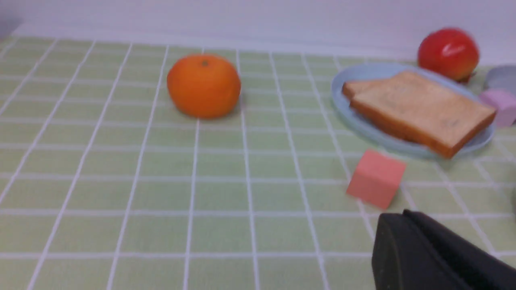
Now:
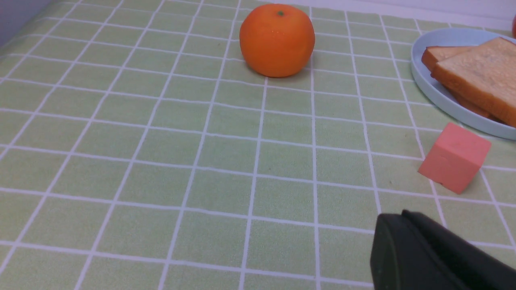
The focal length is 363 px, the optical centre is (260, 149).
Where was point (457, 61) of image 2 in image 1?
[370, 91]
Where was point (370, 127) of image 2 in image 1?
[300, 158]
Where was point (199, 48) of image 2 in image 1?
[129, 96]
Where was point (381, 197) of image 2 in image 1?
[314, 221]
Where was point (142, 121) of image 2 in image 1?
[70, 172]
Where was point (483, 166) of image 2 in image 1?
[402, 184]
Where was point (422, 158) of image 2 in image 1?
[348, 182]
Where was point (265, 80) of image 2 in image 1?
[197, 121]
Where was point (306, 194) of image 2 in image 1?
[243, 226]
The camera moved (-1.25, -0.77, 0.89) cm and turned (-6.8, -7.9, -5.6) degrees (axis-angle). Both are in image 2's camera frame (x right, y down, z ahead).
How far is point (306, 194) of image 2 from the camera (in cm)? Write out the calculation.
Same point in image 1: (243, 226)
Lens distortion: small
With the camera's turn undone = (243, 226) rotated by (6.8, 7.9, 5.6) degrees = (288, 182)
Disparity in x = 288 - 306 = -18 px
Pixels from centre = 288 - 260 = 28 px
Depth = (focal length * move right - pixels from centre * move ahead) / disparity = (363 * (-1.25) - 28 * 0.89) / (-18) = (-453.75 - 24.92) / (-18) = -478.67 / (-18) = 26.6 cm
